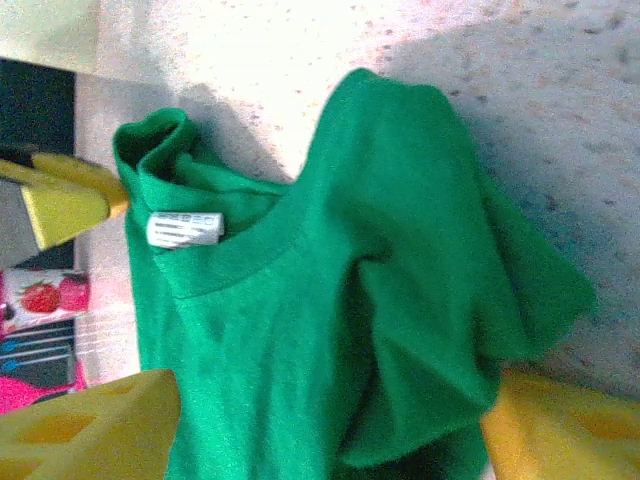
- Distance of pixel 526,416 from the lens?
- 7.2 centimeters.
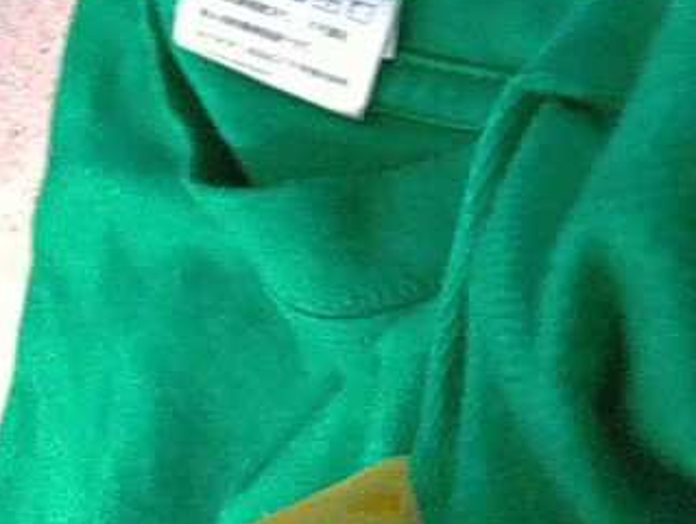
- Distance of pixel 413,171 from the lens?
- 12.9 centimeters.
